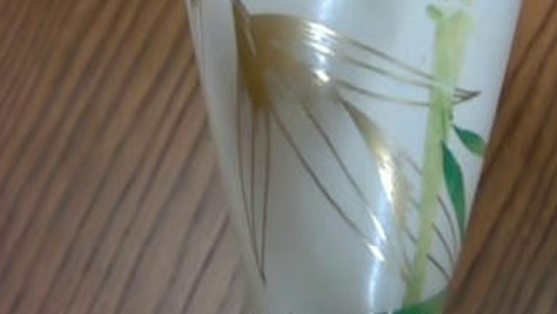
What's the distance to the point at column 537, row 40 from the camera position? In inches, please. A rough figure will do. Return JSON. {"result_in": 7}
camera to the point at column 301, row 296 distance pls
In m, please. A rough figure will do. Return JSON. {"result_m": 0.06}
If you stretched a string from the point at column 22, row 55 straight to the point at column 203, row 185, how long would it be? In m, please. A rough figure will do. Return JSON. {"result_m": 0.09}
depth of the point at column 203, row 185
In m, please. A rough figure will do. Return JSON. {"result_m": 0.20}
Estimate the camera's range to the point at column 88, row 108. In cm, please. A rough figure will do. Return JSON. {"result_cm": 21}
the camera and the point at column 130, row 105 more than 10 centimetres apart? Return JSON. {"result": true}
